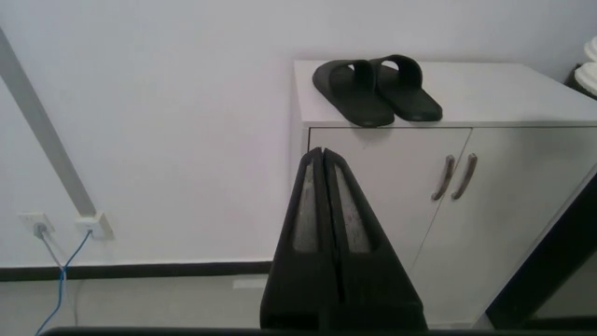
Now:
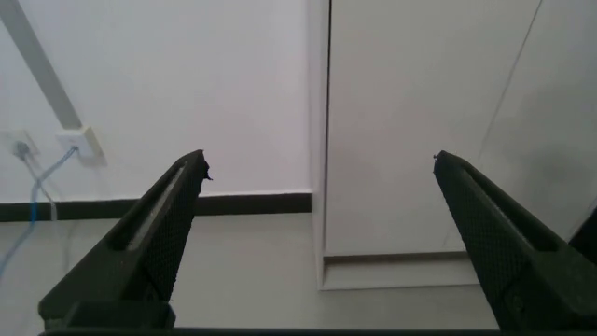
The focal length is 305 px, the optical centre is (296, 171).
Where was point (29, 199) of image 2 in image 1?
[41, 265]
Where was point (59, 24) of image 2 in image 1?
[84, 147]
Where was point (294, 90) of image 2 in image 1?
[276, 195]
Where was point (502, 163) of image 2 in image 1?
[422, 283]
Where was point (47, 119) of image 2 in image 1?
[64, 208]
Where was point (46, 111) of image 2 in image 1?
[65, 203]
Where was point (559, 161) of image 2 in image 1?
[459, 282]
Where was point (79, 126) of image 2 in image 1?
[94, 213]
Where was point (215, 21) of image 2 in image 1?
[216, 150]
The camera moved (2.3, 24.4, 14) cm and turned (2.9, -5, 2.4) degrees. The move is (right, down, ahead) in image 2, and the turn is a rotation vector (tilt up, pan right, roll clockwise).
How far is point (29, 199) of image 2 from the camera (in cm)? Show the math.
Match in image 1: (41, 265)
Lens distortion: small
Without the rotation = (41, 265) rotated by (-2.9, 5, -2.4) degrees = (84, 285)
Shift in y = 285 - 199 = 86 px
Pixels from centre = 285 - 171 = 114 px
Depth = (focal length * move down - pixels from centre * move ahead) / shift = (305 * 24.4 - 114 * 14) / 86 = (7442 - 1596) / 86 = 5846 / 86 = 68.0 cm
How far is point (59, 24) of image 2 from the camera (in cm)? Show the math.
Match in image 1: (84, 147)
Lens distortion: small
Without the rotation = (84, 147) rotated by (-2.9, 5, -2.4) degrees = (121, 171)
Shift in y = 171 - 24 = 147 px
Pixels from centre = 171 - 171 = 0 px
Depth = (focal length * move down - pixels from centre * move ahead) / shift = (305 * 24.4 - 0 * 14) / 147 = (7442 - 0) / 147 = 7442 / 147 = 50.6 cm
